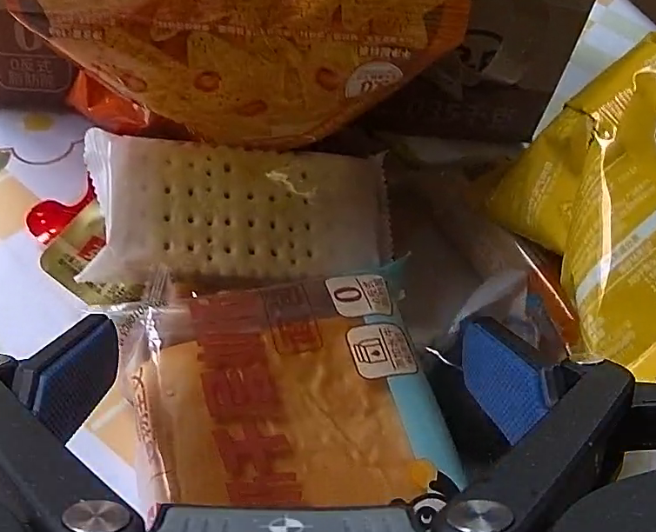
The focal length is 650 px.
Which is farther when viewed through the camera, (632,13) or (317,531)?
(632,13)

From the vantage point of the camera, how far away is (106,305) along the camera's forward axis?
207 millimetres

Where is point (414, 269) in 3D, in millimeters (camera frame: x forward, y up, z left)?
(254, -2, -34)

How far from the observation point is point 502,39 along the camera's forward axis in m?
0.237

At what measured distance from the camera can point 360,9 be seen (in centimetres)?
19.3

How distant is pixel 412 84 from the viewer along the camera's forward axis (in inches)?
9.85

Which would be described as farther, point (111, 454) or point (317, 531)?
point (111, 454)

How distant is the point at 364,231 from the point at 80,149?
122 millimetres

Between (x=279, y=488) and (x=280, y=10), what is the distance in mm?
139

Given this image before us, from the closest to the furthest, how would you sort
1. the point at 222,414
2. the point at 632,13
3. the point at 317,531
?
the point at 317,531, the point at 222,414, the point at 632,13

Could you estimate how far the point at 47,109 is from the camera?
25.1cm

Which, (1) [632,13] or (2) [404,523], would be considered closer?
(2) [404,523]

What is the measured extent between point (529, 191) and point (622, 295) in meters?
0.064

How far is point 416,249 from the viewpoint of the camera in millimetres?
261

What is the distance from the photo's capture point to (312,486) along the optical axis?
0.161 m

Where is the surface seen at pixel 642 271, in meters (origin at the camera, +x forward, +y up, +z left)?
(0.188, -0.005, -0.099)

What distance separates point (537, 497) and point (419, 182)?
22.6cm

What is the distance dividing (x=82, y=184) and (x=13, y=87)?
4.9 centimetres

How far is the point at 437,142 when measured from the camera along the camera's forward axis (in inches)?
10.92

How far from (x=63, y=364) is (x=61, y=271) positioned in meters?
0.110

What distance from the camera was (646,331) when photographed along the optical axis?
0.185 metres

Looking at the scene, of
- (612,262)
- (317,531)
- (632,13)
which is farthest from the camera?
(632,13)

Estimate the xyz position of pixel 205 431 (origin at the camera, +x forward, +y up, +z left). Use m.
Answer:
(0.163, -0.044, 0.031)
